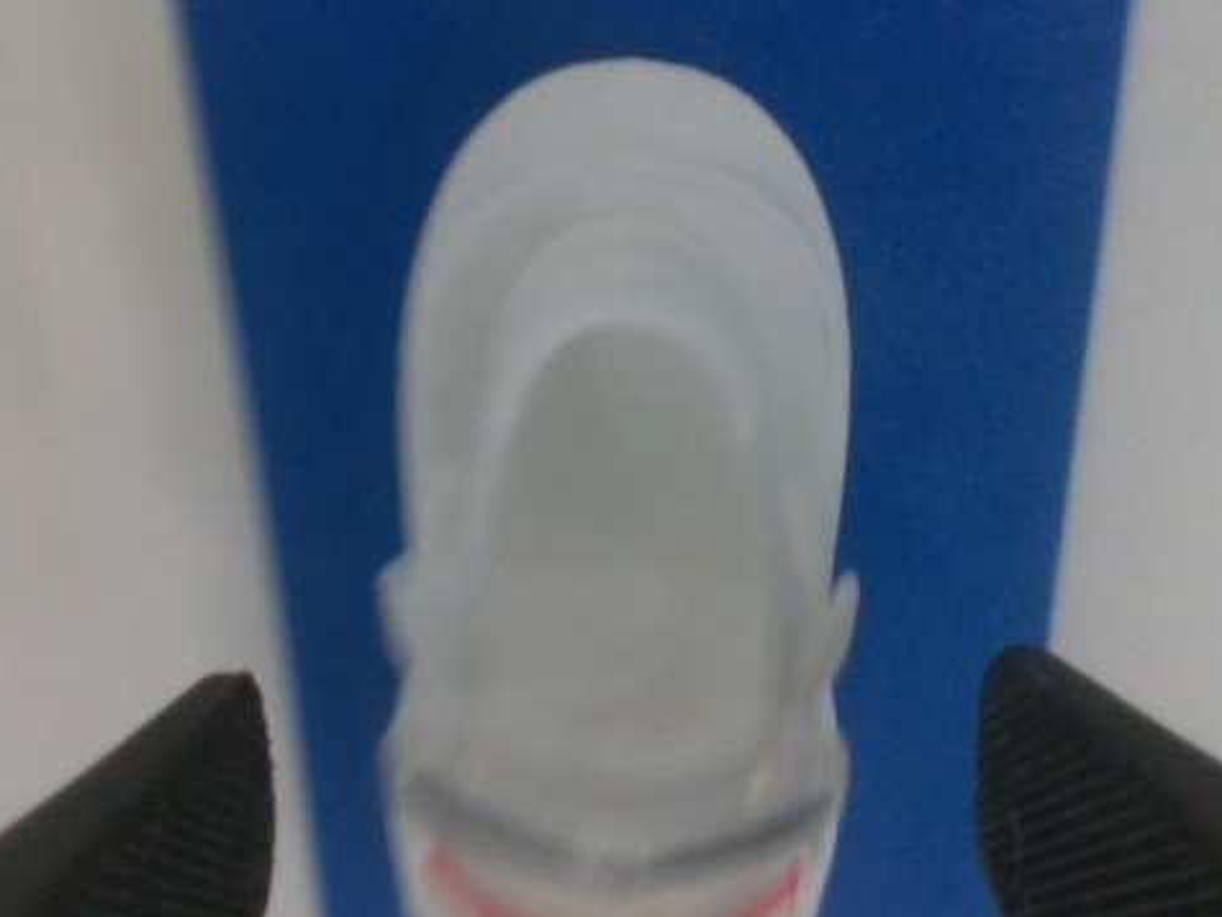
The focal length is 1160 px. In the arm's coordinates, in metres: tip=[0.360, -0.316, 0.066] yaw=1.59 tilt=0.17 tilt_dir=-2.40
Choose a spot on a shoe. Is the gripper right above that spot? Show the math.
Shoe: pixel (619, 463)
Going straight down, the gripper lands at: (667, 573)
Offset right in the image ≈ -0.006 m
Offset up in the image ≈ 0.017 m
Image right, in the arm's axes = (cos(yaw), sin(yaw)) = (cos(1.59), sin(1.59)) = (-0.019, 1.000)
Image up, in the arm's axes = (-sin(yaw), cos(yaw)) = (-1.000, -0.019)
Move = offset right · image right + offset up · image up = -0.006 · (-0.019, 1.000) + 0.017 · (-1.000, -0.019) = (-0.017, -0.006) m
Goal = tip + move = (0.360, -0.316) + (-0.017, -0.006) = (0.343, -0.322) m
Length of the move = √((-0.017)² + (-0.006)²) = 0.018 m
Lined up (within 0.02 m)? 0.018 < 0.02, so yes
